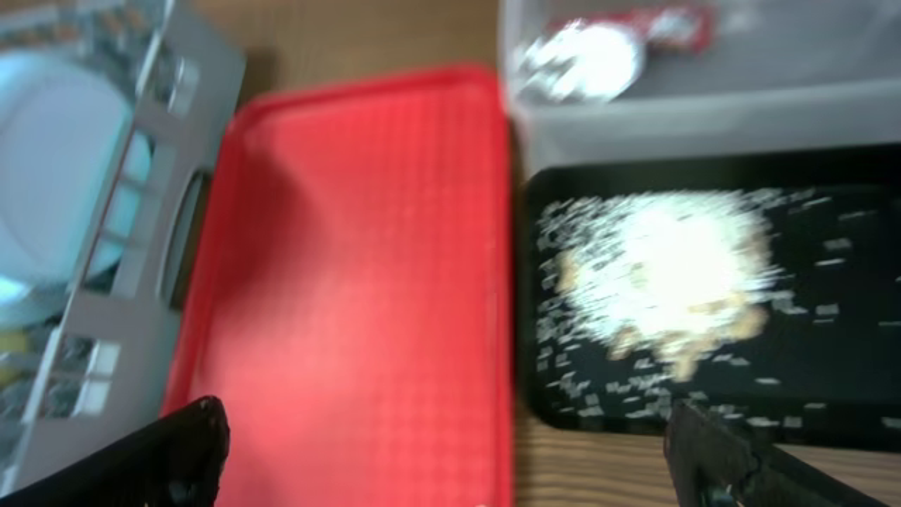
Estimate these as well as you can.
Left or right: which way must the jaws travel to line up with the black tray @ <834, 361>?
right
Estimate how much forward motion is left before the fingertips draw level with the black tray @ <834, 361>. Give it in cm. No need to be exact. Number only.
16
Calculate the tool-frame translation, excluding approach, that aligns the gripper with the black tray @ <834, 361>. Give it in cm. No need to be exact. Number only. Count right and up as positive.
(25, -11)
